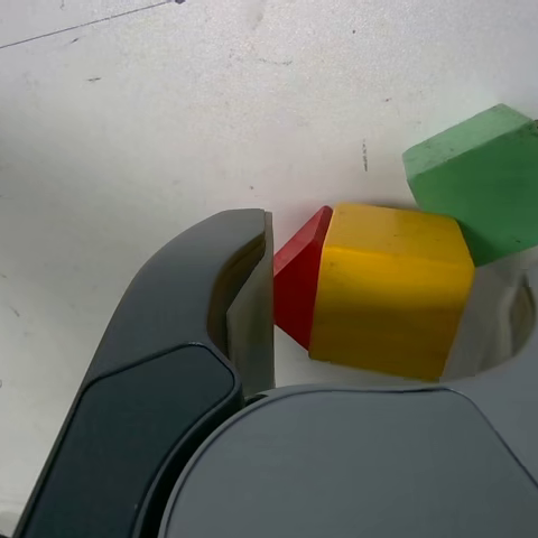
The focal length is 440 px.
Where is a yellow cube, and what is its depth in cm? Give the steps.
Position in the image: (396, 266)
Opposite edges: (320, 276), (464, 304)
Size in the image = sqrt((464 - 320)^2 + (304 - 276)^2) = 147 px
Real size ≈ 3.7 cm
Depth = focal length * real size / size in the image = 440 * 3.7 / 147 = 11.1 cm
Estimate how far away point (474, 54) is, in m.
0.152
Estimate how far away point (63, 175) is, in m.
0.218
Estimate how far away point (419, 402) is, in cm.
6.2
